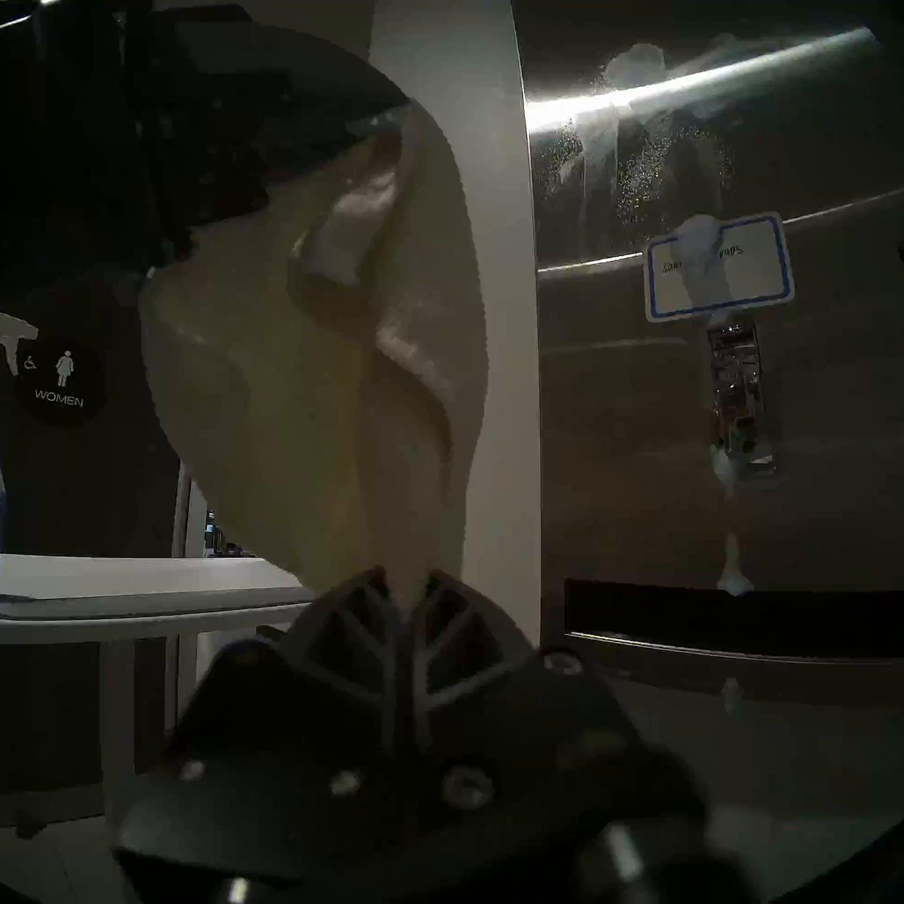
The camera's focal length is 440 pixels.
[INFO] width of the round sign near (60, 372) in scene: 11.1 in
[INFO] the white label near (749, 274) distance from lens: 8.8 in
